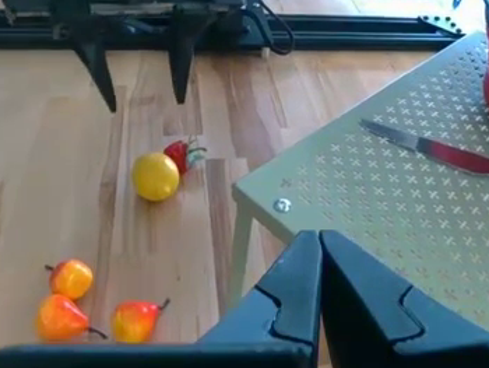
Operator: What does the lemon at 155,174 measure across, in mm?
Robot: about 42 millimetres
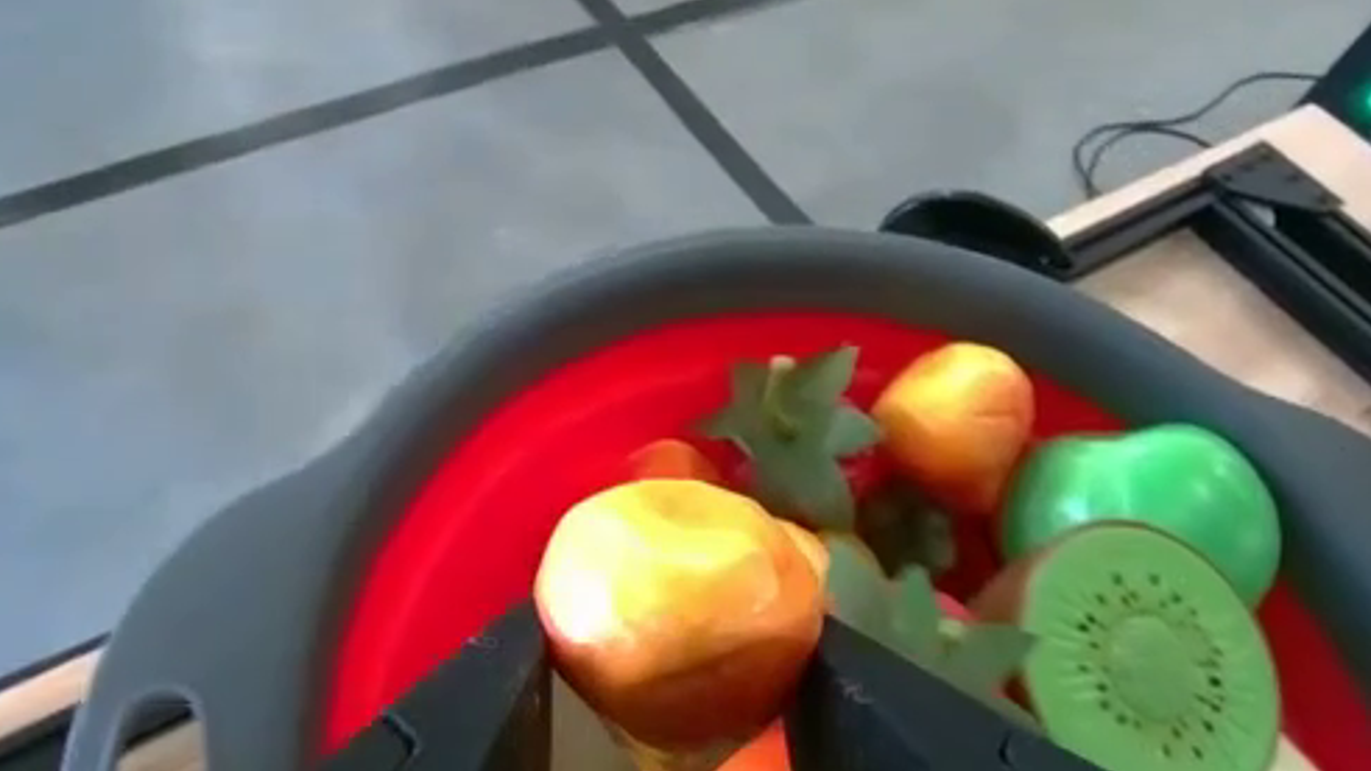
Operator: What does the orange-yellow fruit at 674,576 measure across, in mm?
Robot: about 27 millimetres
